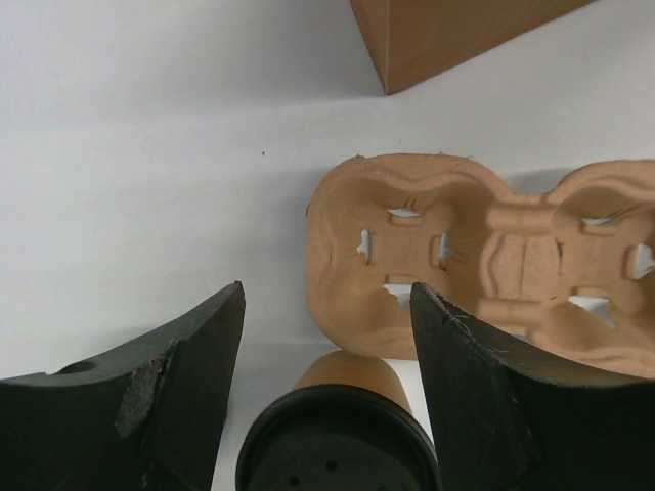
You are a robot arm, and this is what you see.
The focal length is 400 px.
Prompt: Depth estimate for the cardboard cup carrier located at (491,256), please. Answer in cm. Format: JSON
Response: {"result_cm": 19.4}

Prompt: whether pixel (553,109) is farther from the viewer than the coffee cup located at (337,445)
Format: JSON
Response: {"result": true}

Prompt: Measure the cardboard cup carrier located at (491,256) to pixel (88,121), straight line. Answer in cm. Format: JSON
Response: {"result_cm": 25.7}

Prompt: How far from pixel (261,199) is the coffee cup located at (337,445)? Answer in cm. Format: JSON
Response: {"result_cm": 14.8}

Prompt: Give me the depth of pixel (261,199). Answer in cm. Format: JSON
Response: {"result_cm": 24.7}

